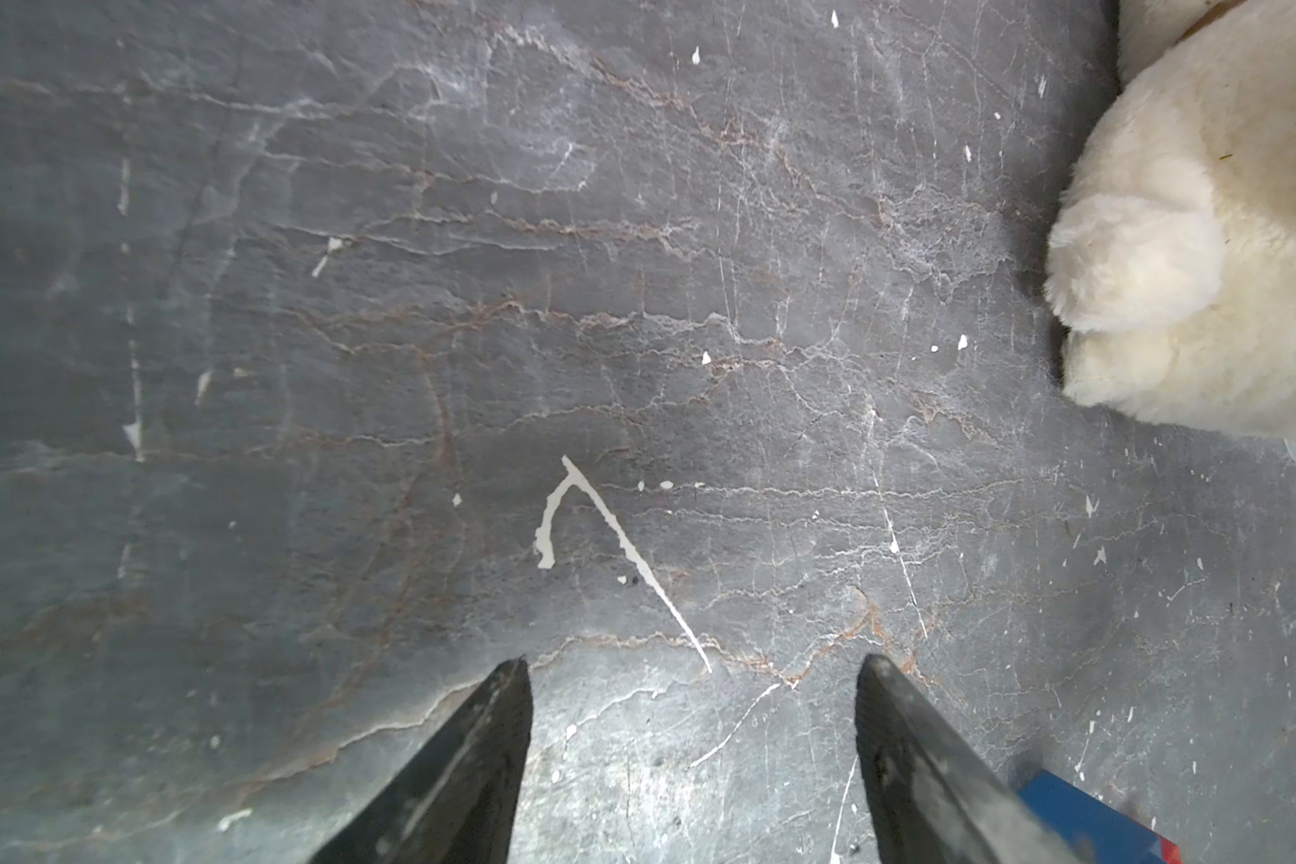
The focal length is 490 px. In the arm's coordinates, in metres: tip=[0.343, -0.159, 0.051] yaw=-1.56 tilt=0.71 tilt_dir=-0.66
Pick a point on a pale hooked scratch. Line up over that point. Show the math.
Pale hooked scratch: pixel (574, 477)
Spot straight below the gripper: (625, 630)
Offset right in the picture ≈ -0.015 m
Offset up in the picture ≈ 0.038 m
Picture right, in the arm's axes = (cos(yaw), sin(yaw)) = (cos(-1.56), sin(-1.56)) = (0.011, -1.000)
Picture up, in the arm's axes = (-sin(yaw), cos(yaw)) = (1.000, 0.011)
Move = offset right × picture right + offset up × picture up = -0.015 × (0.011, -1.000) + 0.038 × (1.000, 0.011) = (0.038, 0.015) m
Target = tip + move = (0.343, -0.159) + (0.038, 0.015) = (0.381, -0.144) m
Length of the move = √(0.038² + 0.015²) = 0.041 m
Lined up before moving (within 0.02 m)? 0.041 ≥ 0.02, so no
